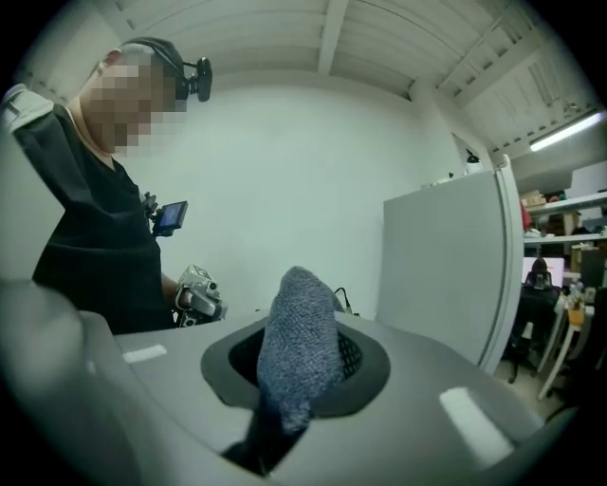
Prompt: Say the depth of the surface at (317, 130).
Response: 78.3cm

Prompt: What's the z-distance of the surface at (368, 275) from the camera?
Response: 77.6cm

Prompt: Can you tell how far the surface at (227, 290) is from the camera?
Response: 70.0cm

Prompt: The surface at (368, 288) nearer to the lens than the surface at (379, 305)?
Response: no

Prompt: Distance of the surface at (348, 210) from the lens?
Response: 78.2cm

